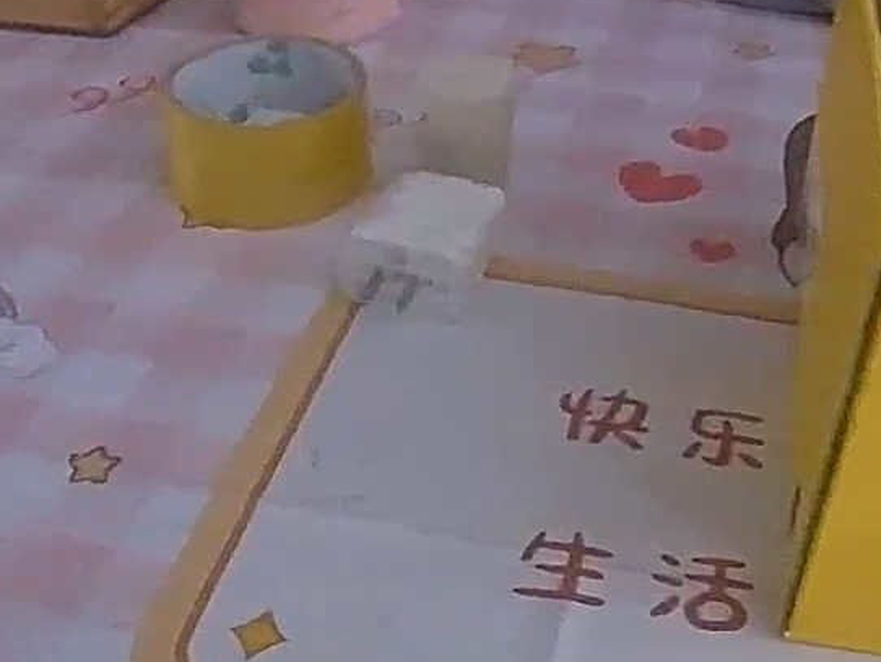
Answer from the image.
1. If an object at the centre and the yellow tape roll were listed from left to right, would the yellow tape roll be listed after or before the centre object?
Before
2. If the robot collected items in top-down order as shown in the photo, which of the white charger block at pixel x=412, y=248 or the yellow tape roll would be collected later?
The white charger block
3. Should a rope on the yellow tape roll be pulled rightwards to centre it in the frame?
Yes
